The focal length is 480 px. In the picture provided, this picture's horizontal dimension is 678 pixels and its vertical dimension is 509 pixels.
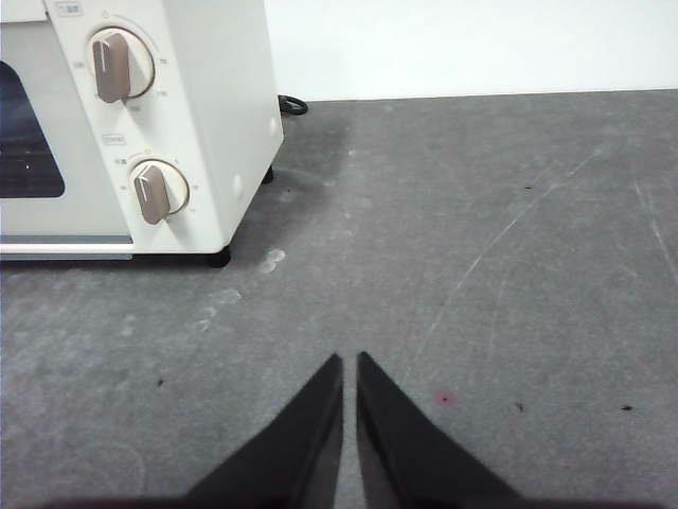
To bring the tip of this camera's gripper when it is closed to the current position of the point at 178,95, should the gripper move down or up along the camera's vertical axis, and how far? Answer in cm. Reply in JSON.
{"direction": "up", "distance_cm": 11.7}

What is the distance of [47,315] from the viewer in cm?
32.3

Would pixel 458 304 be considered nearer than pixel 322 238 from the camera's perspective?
Yes

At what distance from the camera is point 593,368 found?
26.3 cm

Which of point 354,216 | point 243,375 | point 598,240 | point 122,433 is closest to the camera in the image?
point 122,433

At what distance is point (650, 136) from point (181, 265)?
0.507m

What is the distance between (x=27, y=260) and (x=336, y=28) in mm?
461

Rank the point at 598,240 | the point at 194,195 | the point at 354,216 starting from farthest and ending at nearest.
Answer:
the point at 354,216, the point at 598,240, the point at 194,195

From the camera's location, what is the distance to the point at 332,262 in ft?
1.179

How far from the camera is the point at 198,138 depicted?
28.2 cm

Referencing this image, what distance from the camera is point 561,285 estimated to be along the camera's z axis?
323mm

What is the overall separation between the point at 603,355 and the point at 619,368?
0.035 ft

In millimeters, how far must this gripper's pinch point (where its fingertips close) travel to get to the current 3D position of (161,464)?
155

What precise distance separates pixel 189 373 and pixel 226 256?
0.108 meters

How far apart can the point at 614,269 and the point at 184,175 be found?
0.295 m

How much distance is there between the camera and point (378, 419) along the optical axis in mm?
87

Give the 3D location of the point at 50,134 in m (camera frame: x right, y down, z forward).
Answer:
(-0.180, -0.072, 0.291)

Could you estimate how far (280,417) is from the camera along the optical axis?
8.8 centimetres

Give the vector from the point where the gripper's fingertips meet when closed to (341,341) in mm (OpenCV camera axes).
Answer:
(-5, 24, 166)

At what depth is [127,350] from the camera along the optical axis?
29.3cm

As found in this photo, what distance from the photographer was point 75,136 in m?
0.289

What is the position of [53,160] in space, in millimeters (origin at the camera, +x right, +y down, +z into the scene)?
(-185, -58, 302)

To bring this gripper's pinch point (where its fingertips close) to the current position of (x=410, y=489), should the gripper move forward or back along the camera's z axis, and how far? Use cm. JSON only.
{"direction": "back", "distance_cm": 5.6}

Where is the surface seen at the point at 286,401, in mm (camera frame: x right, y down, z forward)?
(-33, 79, 256)

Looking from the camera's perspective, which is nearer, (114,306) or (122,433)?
(122,433)

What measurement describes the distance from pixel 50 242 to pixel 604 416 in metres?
0.364

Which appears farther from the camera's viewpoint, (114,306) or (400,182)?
(400,182)
